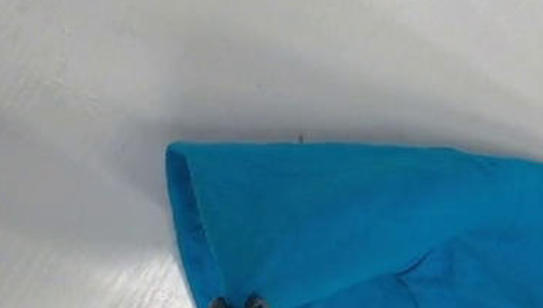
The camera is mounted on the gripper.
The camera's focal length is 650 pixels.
point (99, 268) z distance from camera = 10.0 in
point (215, 101) camera range = 10.7 in
dist point (64, 199) to point (386, 224) = 5.0 in
straight-line distance point (509, 9) to point (79, 86) = 8.3 in
